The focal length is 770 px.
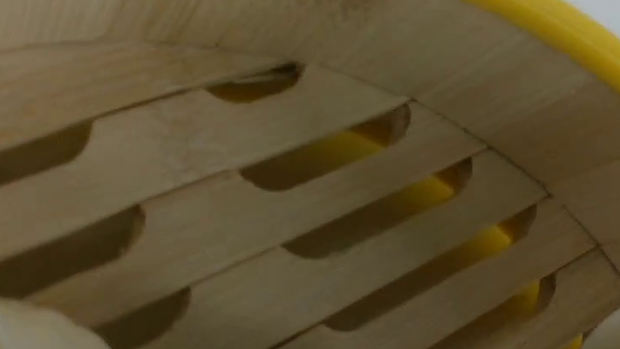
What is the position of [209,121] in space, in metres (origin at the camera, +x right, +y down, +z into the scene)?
(-0.016, -0.008, 0.127)

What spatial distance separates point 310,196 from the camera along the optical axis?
0.131m

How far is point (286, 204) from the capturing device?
12.8 cm

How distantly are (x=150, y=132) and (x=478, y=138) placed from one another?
0.061 m

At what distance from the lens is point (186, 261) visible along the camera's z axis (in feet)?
0.389

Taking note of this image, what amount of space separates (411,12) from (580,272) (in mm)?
67

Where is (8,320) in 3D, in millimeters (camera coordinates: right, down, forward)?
(-34, 17, 91)

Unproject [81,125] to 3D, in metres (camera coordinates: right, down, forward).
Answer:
(-0.034, -0.007, 0.120)

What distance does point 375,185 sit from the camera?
0.136 metres

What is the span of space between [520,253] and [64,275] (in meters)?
0.082

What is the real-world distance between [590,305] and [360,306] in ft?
0.169

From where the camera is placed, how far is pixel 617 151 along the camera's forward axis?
0.436 ft

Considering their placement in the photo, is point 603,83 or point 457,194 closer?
point 603,83

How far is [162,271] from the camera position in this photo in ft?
0.382

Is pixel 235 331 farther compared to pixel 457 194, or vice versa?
pixel 457 194

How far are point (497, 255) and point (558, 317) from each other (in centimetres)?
1.8

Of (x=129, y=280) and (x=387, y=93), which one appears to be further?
(x=387, y=93)

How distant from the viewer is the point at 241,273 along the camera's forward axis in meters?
0.122

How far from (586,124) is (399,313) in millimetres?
46

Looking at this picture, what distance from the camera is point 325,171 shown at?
13.6 centimetres

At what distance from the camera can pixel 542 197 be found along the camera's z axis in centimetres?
15.0
